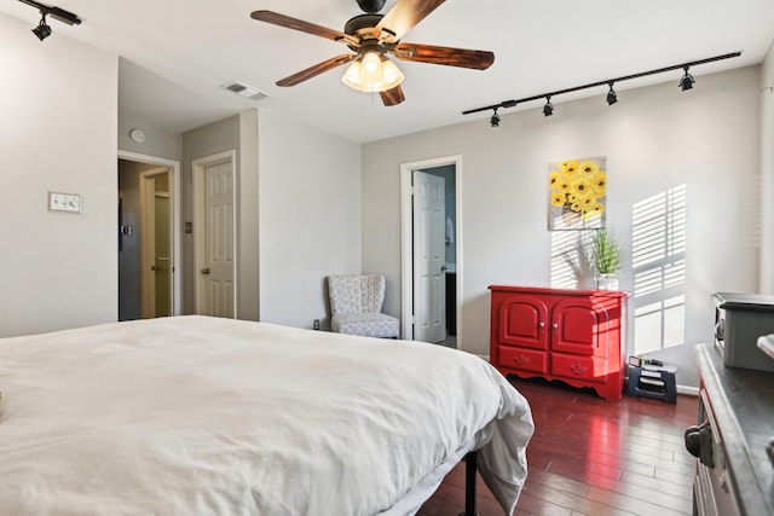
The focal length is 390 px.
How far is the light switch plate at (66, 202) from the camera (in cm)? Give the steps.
Edge pixels: (48, 200), (81, 204)
Real span ≈ 20.2 cm
Span in pixels = √((81 - 48)² + (204 - 200)²) = 33 px
Depth = focal length · real span / span in pixels = 390 · 20.2 / 33 = 238.7 cm
